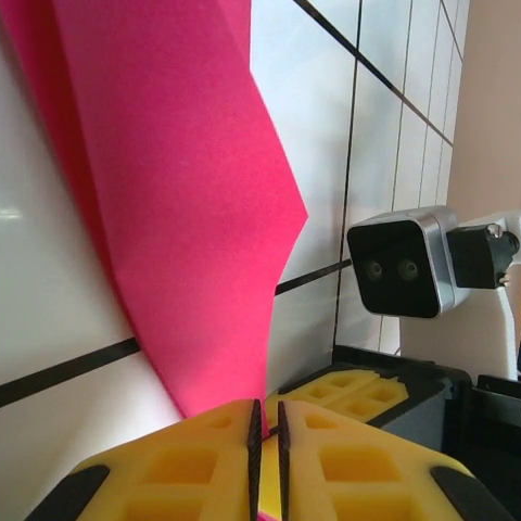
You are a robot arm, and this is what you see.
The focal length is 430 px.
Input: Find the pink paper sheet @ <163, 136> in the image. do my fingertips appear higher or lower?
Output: Lower.
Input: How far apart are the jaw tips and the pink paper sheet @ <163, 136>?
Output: 7 cm.
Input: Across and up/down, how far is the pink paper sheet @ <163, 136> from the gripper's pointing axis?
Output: 2 cm to the left and 6 cm up.
